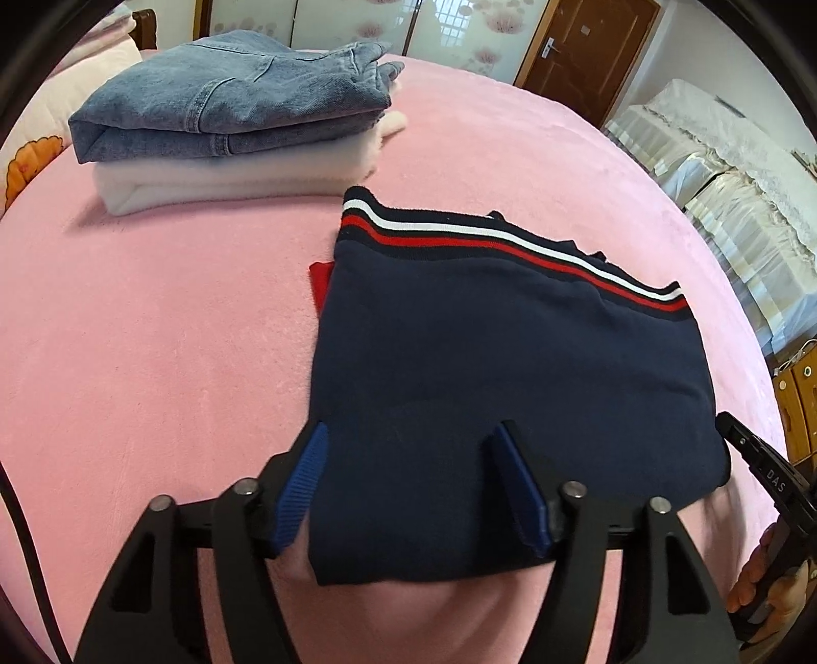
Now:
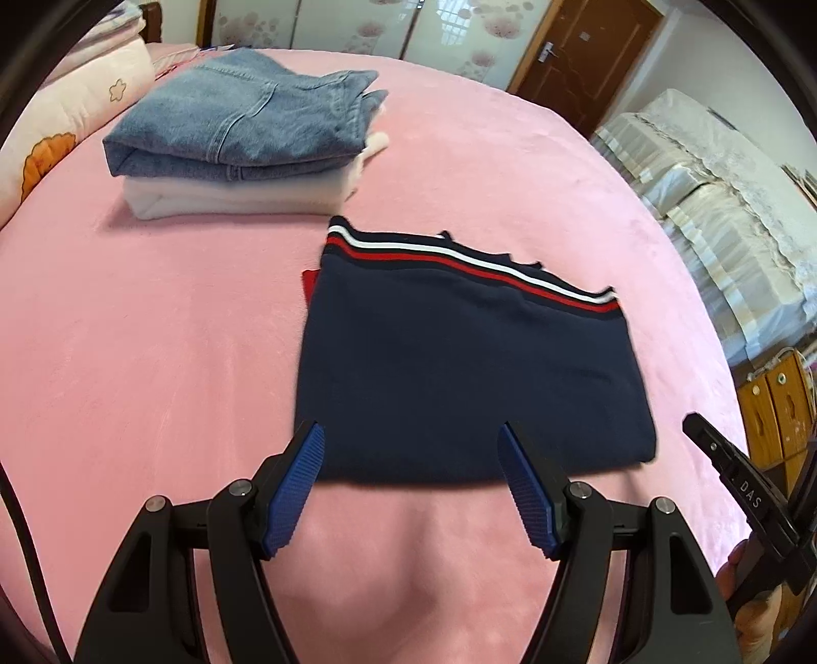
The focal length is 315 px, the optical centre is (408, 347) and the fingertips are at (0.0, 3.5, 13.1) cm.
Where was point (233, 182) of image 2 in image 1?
[220, 158]
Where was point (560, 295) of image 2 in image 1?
[629, 291]
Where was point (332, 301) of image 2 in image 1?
[351, 305]
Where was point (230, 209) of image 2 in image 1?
[218, 194]
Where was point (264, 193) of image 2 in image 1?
[259, 171]
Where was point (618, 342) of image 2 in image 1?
[692, 347]
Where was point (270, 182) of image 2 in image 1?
[267, 155]
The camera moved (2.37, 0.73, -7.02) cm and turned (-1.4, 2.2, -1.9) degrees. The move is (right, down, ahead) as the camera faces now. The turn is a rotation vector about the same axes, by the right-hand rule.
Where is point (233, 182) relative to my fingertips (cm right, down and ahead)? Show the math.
Same point in image 1: (220, 158)
Lens distortion: too large to triangulate
Estimated depth ≈ 22.5 cm
Right of the camera ≈ -15.9 cm
Down from the camera ≈ -15.0 cm
Offset = (right, down, depth) - fingertips = (-15.9, -15.0, 22.5) - (0.0, 3.5, 13.1) = (-15.9, -18.5, 9.4) cm
Between the fingers? no
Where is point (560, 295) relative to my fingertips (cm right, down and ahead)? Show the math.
Same point in image 1: (629, 291)
Lens distortion: too large to triangulate
Estimated depth ≈ 28.1 cm
Right of the camera ≈ 15.0 cm
Down from the camera ≈ -5.1 cm
Offset = (right, down, depth) - fingertips = (15.0, -5.1, 28.1) - (0.0, 3.5, 13.1) = (15.0, -8.6, 15.0) cm
Between the fingers? no
